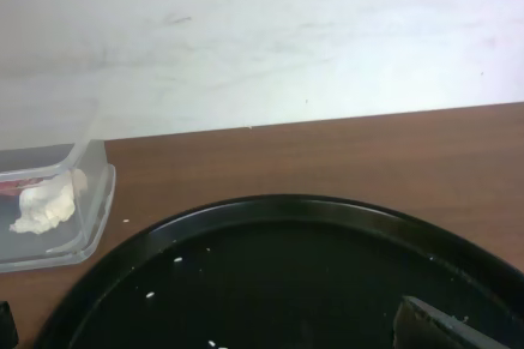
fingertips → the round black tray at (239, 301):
226 millimeters.
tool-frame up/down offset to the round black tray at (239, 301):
Down: 150 millimeters.
